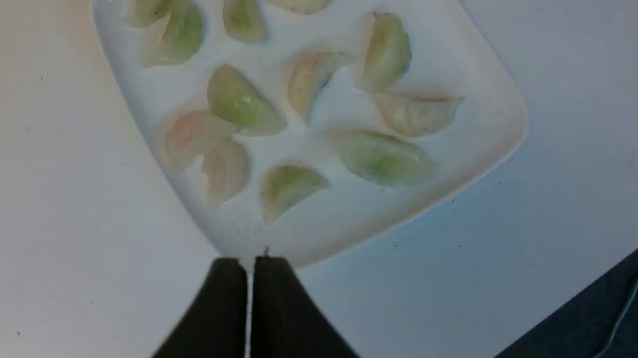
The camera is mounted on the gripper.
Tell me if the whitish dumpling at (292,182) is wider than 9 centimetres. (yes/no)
no
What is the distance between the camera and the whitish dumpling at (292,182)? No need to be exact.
39 centimetres
